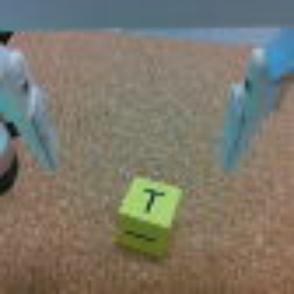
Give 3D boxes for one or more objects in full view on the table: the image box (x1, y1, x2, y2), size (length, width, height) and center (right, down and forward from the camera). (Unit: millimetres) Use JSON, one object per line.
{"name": "yellow-green letter cube", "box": [119, 178, 182, 256], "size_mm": [69, 35, 36], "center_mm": [5, 38, 263]}

